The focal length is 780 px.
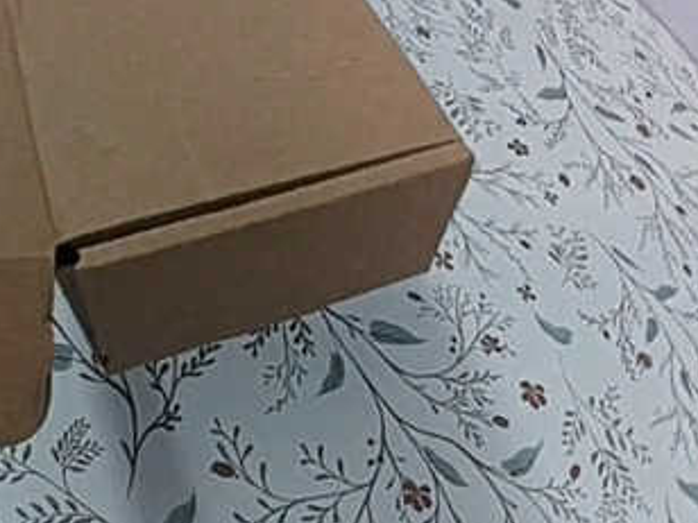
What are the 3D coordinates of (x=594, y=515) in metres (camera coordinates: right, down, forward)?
(0.130, 0.130, 0.374)

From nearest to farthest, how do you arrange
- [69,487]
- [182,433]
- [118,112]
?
1. [118,112]
2. [69,487]
3. [182,433]

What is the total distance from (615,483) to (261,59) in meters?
0.314

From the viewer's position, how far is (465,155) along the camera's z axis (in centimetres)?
17.3

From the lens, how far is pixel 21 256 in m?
0.134

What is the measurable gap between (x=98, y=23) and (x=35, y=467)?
20.1 cm

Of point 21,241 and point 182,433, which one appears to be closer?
point 21,241

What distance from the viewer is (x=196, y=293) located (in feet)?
0.553

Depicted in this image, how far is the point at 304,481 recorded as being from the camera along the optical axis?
1.104 feet

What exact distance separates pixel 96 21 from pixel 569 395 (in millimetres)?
330

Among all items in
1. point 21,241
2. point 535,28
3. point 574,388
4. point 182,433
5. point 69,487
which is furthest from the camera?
point 535,28

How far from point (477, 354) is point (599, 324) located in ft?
0.316

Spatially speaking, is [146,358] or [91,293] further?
[146,358]

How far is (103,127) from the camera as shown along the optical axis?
161mm

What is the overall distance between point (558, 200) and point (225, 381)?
27.4 centimetres

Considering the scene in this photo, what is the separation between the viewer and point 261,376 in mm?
361

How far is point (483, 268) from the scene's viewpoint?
453mm

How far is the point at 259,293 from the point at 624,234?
0.400 m

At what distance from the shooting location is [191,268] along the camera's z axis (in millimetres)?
159

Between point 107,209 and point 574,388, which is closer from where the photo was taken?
point 107,209

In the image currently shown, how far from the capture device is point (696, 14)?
2.380ft

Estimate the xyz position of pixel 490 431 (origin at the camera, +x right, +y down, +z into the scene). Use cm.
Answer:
(7.3, 8.6, 38.4)

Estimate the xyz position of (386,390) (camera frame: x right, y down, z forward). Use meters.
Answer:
(0.019, 0.064, 0.380)
